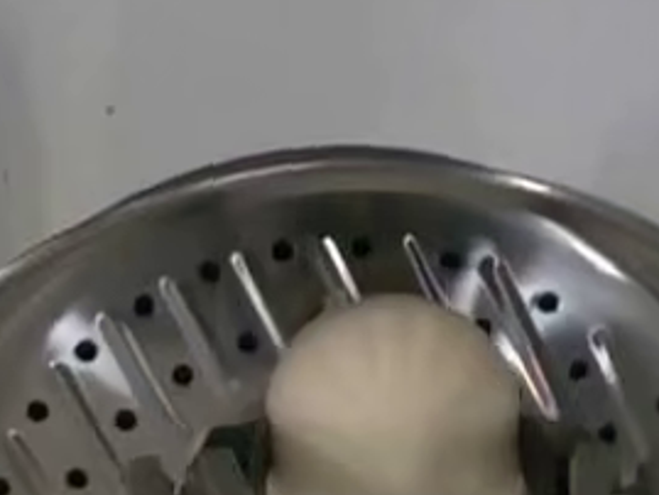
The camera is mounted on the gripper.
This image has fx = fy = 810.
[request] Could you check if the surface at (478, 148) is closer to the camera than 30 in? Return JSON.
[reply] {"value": true}
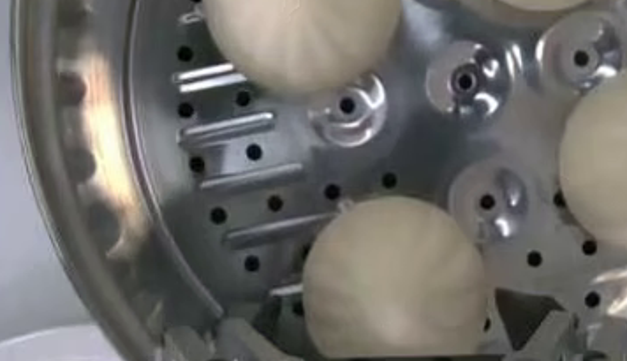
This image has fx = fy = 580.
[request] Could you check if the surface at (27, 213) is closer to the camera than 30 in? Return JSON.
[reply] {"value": true}
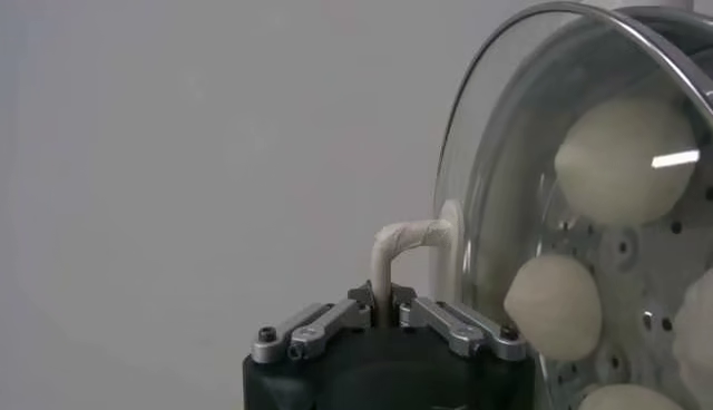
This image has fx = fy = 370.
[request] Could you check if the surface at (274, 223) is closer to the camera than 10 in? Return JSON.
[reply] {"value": false}
